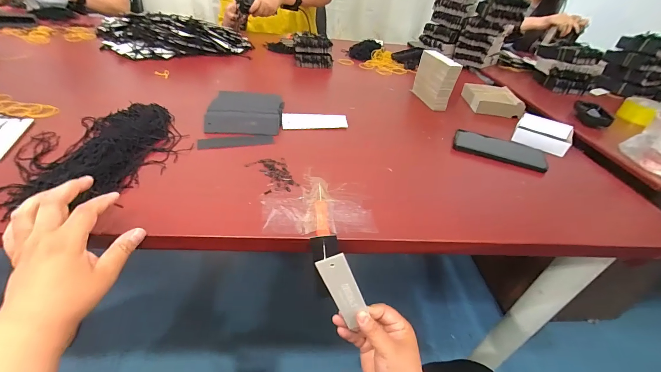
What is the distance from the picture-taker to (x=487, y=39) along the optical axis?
36.30 inches

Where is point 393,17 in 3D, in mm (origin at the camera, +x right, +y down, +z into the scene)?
(359, -966, 1759)

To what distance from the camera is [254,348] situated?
921 mm

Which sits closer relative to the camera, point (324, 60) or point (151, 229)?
point (151, 229)

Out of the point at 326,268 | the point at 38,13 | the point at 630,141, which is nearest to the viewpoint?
the point at 326,268

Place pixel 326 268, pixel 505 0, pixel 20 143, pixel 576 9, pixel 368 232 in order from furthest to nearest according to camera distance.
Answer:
pixel 576 9
pixel 505 0
pixel 20 143
pixel 368 232
pixel 326 268

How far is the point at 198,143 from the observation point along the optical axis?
1.692ft

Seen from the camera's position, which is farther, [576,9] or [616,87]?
[576,9]

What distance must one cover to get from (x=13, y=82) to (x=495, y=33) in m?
1.243

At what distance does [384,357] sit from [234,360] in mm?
718

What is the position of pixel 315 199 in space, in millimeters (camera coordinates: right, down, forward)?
(-21, 19, 426)

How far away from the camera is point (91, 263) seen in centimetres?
30.5

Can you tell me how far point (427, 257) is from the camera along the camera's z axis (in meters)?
1.266

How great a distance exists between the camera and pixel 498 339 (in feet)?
2.333

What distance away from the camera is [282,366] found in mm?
898

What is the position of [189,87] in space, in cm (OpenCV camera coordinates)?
(-39.9, -28.0, 87.0)

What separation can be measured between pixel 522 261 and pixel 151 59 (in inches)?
48.94

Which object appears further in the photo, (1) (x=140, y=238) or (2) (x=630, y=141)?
(2) (x=630, y=141)

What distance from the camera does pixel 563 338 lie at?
1.173 m

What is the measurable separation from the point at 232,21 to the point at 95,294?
1066 millimetres

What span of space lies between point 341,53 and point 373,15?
89.0 centimetres

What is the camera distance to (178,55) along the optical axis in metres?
0.856

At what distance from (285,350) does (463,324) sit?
652mm
